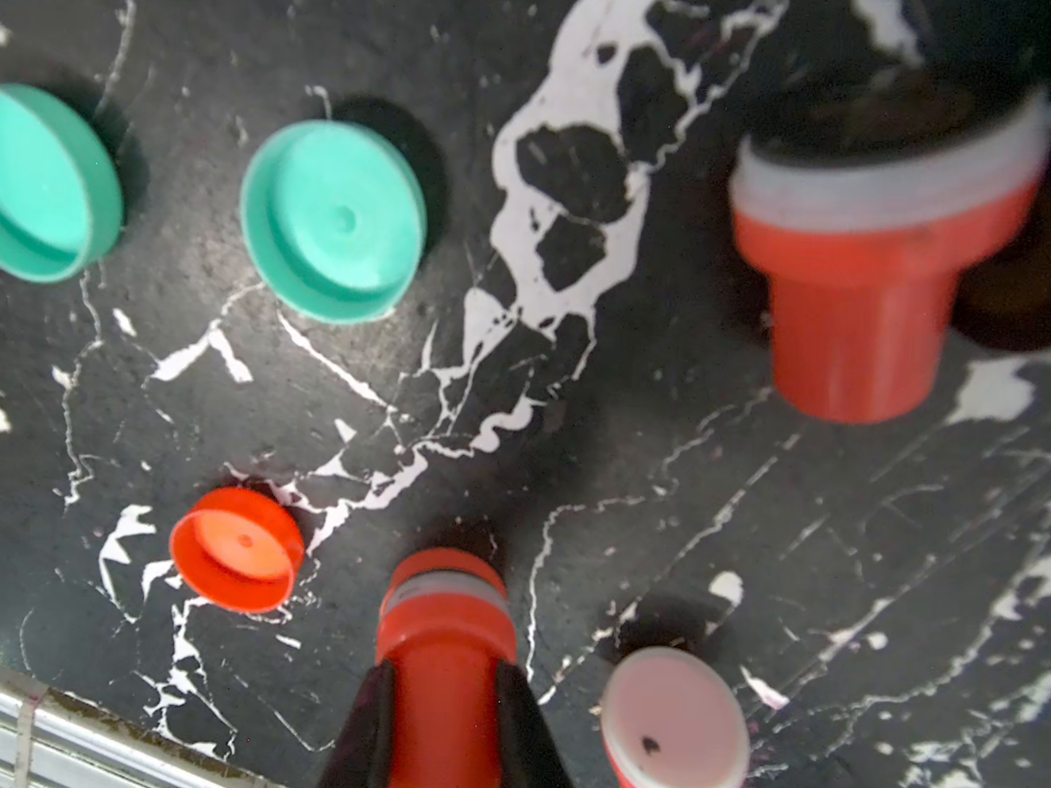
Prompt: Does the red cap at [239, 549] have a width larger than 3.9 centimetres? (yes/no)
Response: No

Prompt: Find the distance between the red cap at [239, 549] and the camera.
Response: The red cap at [239, 549] appears at a camera distance of 0.116 metres.

